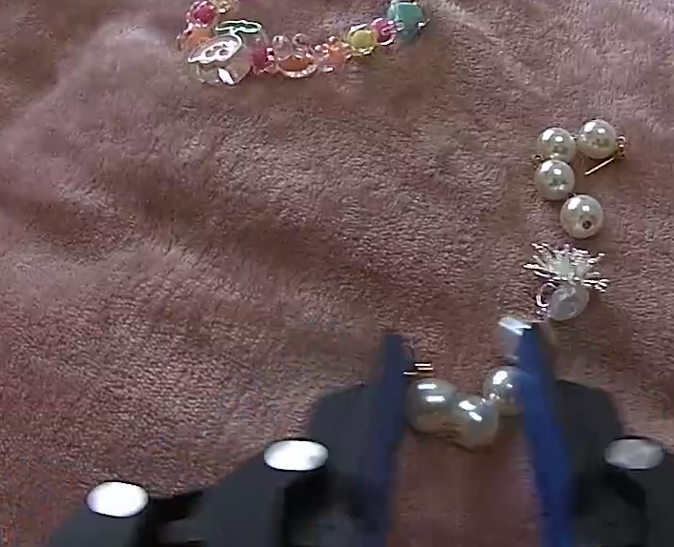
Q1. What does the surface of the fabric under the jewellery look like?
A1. It looks soft and fuzzy, like plush fleece, with gentle wrinkles.

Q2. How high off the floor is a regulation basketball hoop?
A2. 10 feet (about 3.05 m)

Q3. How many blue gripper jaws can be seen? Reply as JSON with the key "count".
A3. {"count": 2}

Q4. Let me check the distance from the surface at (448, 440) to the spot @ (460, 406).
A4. Around 0.3 inches

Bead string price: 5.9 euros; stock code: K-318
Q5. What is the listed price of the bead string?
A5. 5.9 euros

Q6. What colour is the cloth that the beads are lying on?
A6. Dusty pink

